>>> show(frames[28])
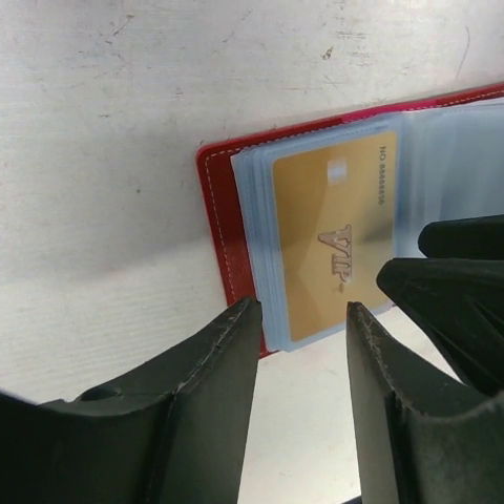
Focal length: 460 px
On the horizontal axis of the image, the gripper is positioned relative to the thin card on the left.
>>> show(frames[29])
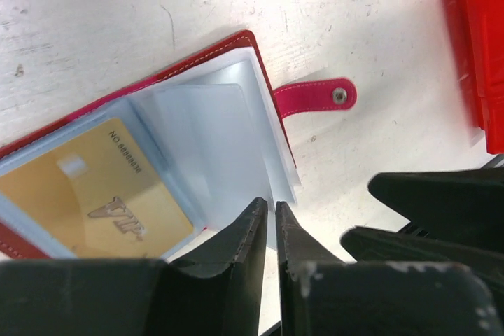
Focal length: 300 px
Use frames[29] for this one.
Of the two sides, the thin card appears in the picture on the left.
